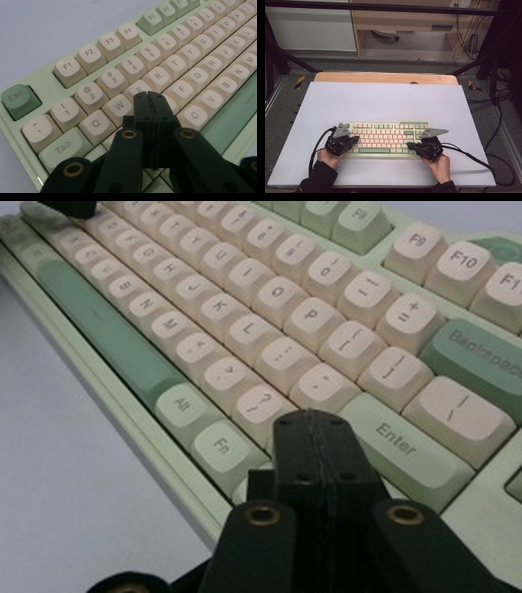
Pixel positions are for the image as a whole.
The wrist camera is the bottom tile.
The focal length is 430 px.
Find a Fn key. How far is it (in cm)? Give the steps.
Pixel: (227, 446)
Edges: (207, 472), (243, 437)
Span in the image = √((243 - 207)² + (472 - 437)²) = 50 px
Physical span ≈ 1.6 cm
Distance from the camera = focal length · physical span / span in the image = 430 · 1.6 / 50 = 13.8 cm
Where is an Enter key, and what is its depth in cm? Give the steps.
Pixel: (402, 446)
Edges: (341, 410), (457, 493)
Span in the image = √((457 - 341)² + (493 - 410)²) = 143 px
Physical span ≈ 4.0 cm
Distance from the camera = focal length · physical span / span in the image = 430 · 4.0 / 143 = 12.0 cm
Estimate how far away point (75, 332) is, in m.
0.19
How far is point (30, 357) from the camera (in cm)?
22.3
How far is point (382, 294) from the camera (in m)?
0.15
